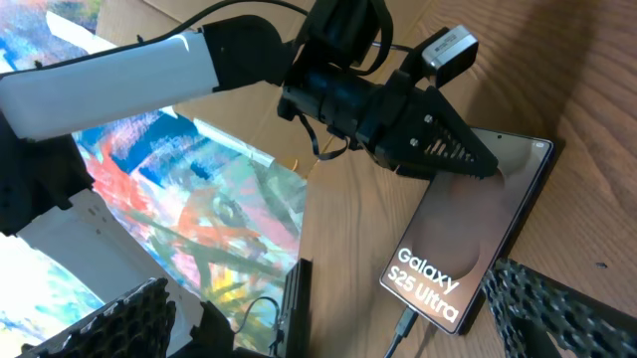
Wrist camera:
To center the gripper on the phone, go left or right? right
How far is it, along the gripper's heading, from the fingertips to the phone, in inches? 6.6
